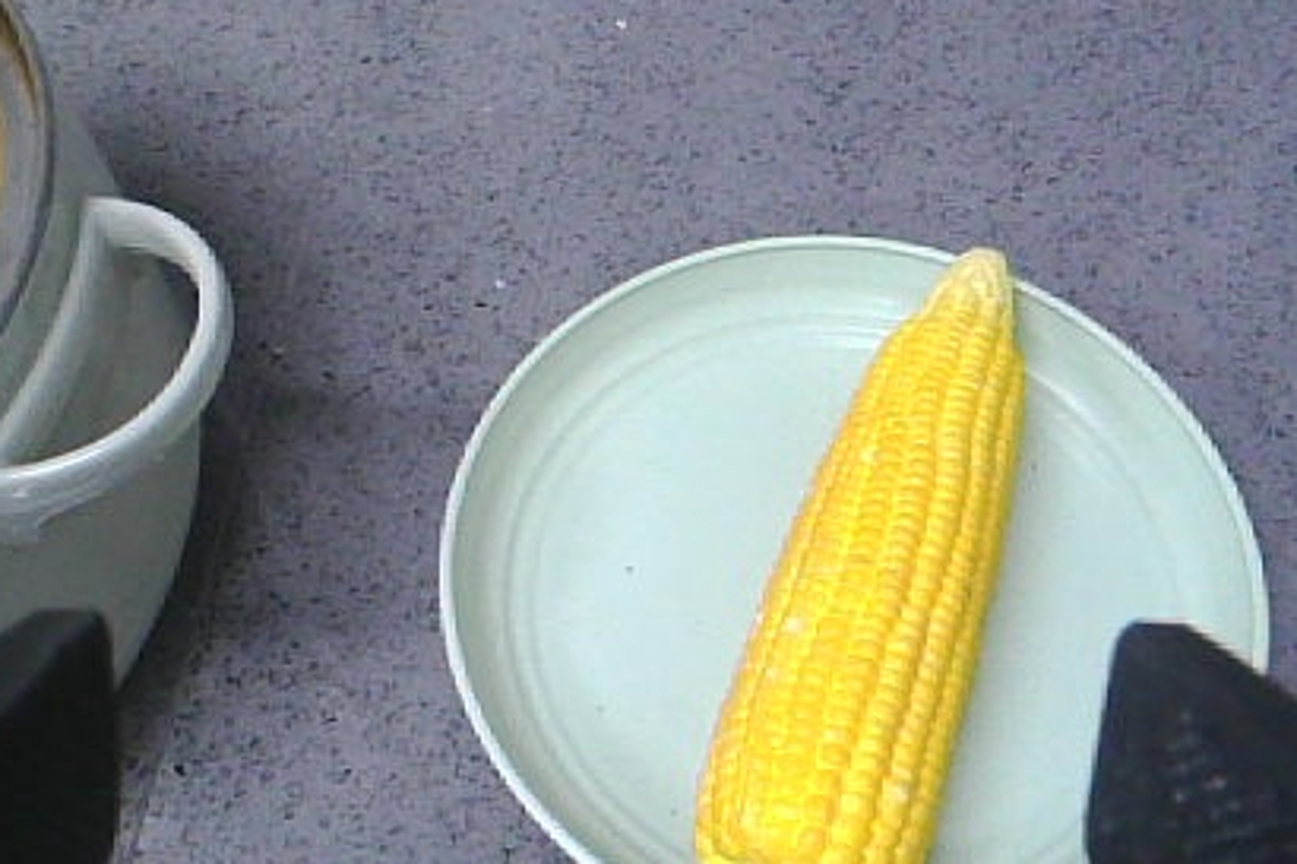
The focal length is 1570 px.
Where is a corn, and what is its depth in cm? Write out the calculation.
Pixel: (820, 792)
Edge pixels: (780, 560), (985, 616)
Size in the image = √((985 - 780)² + (616 - 560)²) = 213 px
Physical size ≈ 4.7 cm
Distance = focal length × physical size / size in the image = 1570 × 4.7 / 213 = 34.6 cm
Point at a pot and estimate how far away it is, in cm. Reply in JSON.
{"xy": [20, 485], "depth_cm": 28.7}
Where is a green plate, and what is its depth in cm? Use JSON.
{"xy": [637, 466], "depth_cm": 41.6}
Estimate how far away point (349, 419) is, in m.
0.439
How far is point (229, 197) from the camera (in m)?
0.491
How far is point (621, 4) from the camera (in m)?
0.540
